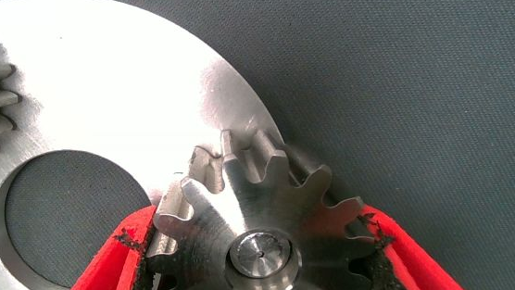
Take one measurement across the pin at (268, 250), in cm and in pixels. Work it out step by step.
True size ≈ 1.3 cm
Edges: (233, 267), (288, 241)
Size in the image = √((288 - 233)² + (267 - 241)²) = 61 px
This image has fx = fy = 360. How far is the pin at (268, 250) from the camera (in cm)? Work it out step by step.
Distance = focal length × true size / size in the image = 360 × 1.3 / 61 = 7.7 cm
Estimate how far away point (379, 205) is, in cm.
12.0
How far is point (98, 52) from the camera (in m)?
0.099
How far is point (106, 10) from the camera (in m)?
0.097
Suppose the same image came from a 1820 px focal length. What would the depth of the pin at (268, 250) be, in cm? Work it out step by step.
Distance = focal length × true size / size in the image = 1820 × 1.3 / 61 = 38.8 cm
